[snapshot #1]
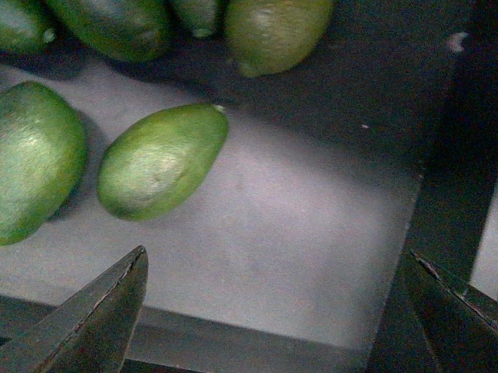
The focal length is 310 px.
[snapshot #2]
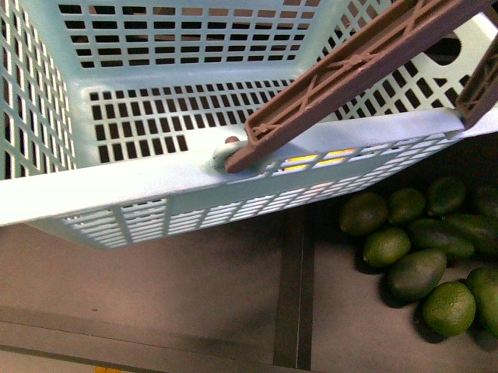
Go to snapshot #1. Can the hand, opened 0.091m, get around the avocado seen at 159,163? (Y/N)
Y
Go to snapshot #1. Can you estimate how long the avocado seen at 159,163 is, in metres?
0.086
